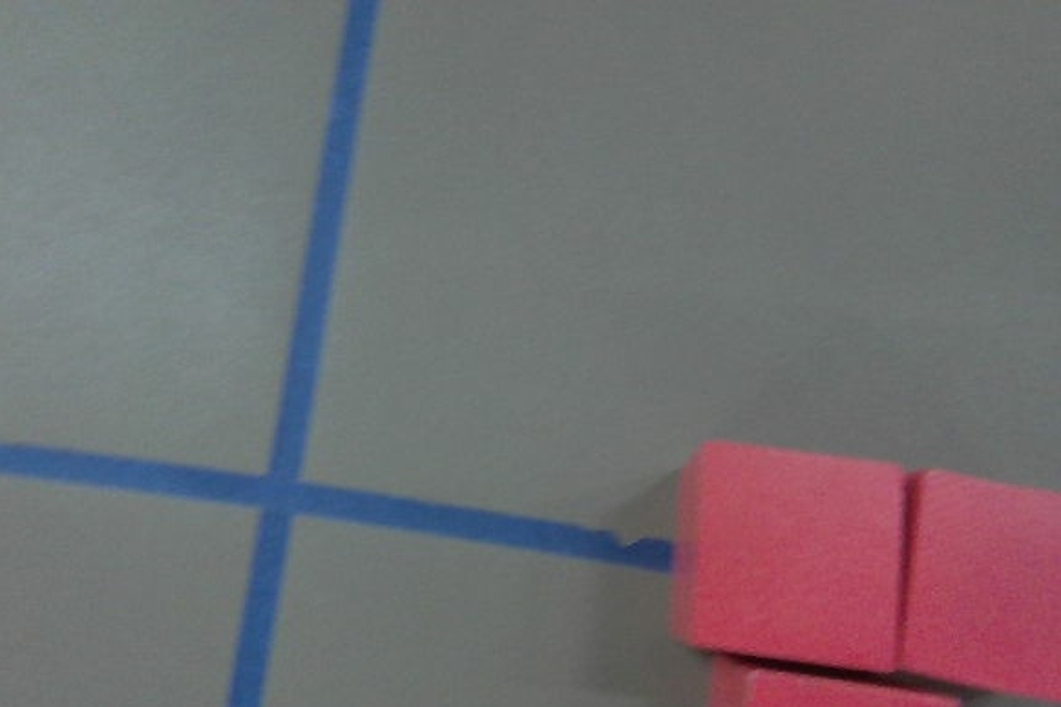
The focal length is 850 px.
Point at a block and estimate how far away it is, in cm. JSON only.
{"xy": [787, 534], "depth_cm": 19.1}
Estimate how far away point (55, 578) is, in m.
0.233
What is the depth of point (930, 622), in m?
0.190
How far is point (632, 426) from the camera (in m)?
0.244
